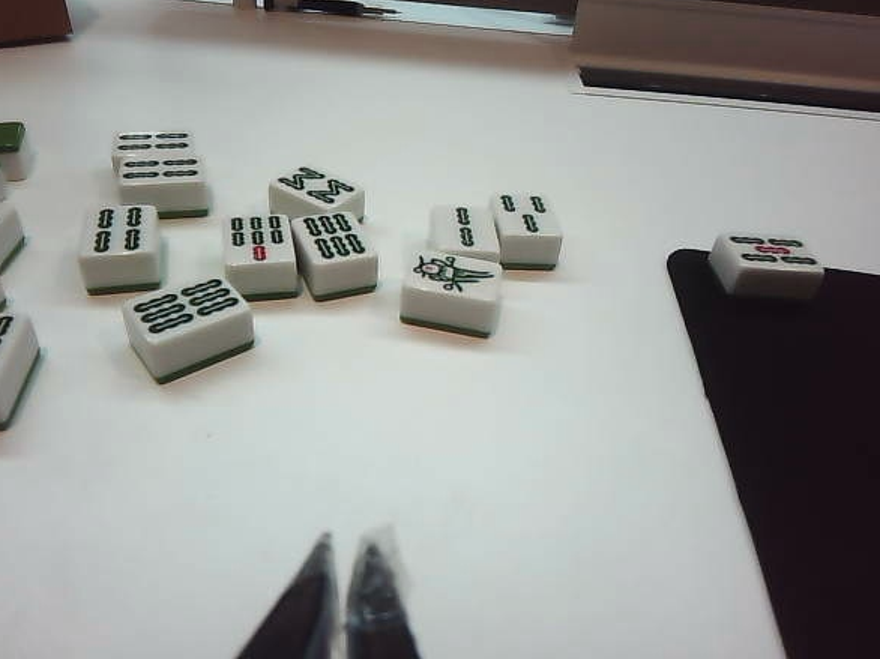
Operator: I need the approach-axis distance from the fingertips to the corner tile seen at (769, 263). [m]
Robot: 0.239 m
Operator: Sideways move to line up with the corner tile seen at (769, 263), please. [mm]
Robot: 182 mm to the right
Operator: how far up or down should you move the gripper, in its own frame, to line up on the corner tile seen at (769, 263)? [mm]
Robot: 67 mm down
